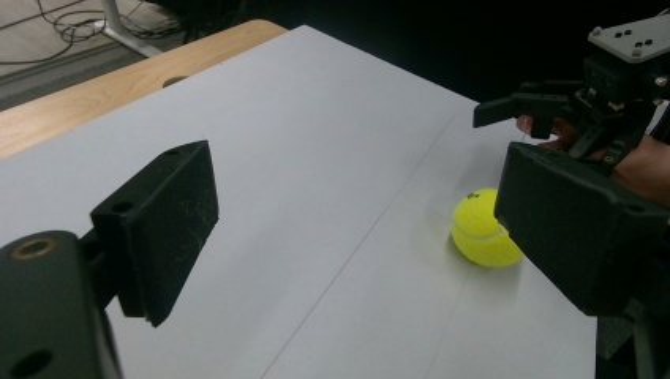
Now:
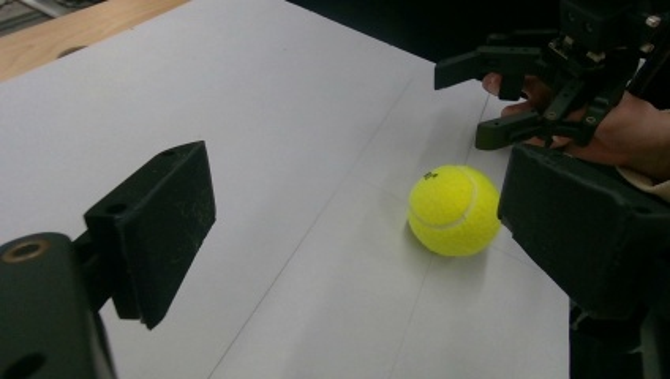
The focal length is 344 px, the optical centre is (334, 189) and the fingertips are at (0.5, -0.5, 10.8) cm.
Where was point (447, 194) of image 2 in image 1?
[486, 211]
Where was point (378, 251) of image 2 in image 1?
[424, 258]
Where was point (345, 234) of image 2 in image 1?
[396, 241]
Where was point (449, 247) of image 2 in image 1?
[487, 256]
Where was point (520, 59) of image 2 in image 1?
[550, 104]
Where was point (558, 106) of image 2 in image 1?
[581, 146]
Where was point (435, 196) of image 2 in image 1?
[476, 212]
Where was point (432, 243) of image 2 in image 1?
[472, 254]
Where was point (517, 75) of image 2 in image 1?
[547, 117]
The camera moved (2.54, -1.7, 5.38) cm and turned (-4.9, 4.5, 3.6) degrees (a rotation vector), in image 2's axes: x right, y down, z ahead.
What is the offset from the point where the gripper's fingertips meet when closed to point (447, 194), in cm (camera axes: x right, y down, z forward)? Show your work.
In image 1: (486, 211)
Lens distortion: small
With the camera's turn undone = (486, 211) rotated by (4.9, -4.5, -3.6) degrees = (455, 173)
Disparity in y = 173 − 194 = -21 px
Pixels from centre = 173 − 189 = -16 px
Depth = (focal length × move down − pixels from centre × move ahead) / disparity = (344 × (-1.7) − (-16) × 5.38) / (-21) = (-584.8 − (-86.08)) / (-21) = -498.72 / (-21) = 23.7 cm
Right of the camera = (x − centre x) × depth / focal length = (447 − 334) × 23.7 / 344 = 7.8 cm
Down from the camera = (y − centre y) × depth / focal length = (194 − 189) × 23.7 / 344 = 0.3 cm
Offset = (right, down, depth) − fingertips = (7.8, 0.3, 23.7) − (0.5, -0.5, 10.8) = (7.3, 0.8, 12.9) cm
If I closed now, would that point be between the fingertips? no
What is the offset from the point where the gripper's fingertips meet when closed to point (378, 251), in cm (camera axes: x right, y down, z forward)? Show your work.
In image 1: (424, 258)
Lens distortion: small
With the camera's turn undone = (424, 258) rotated by (4.9, -4.5, -3.6) degrees = (398, 222)
Disparity in y = 222 − 251 = -29 px
Pixels from centre = 222 − 189 = 33 px
Depth = (focal length × move down − pixels from centre × move ahead) / disparity = (344 × (-1.7) − 33 × 5.38) / (-29) = (-584.8 − 177.54) / (-29) = -762.34 / (-29) = 26.3 cm
Right of the camera = (x − centre x) × depth / focal length = (378 − 334) × 26.3 / 344 = 3.4 cm
Down from the camera = (y − centre y) × depth / focal length = (251 − 189) × 26.3 / 344 = 4.7 cm
Offset = (right, down, depth) − fingertips = (3.4, 4.7, 26.3) − (0.5, -0.5, 10.8) = (2.9, 5.2, 15.5) cm
If I closed now, would that point be between the fingertips? no
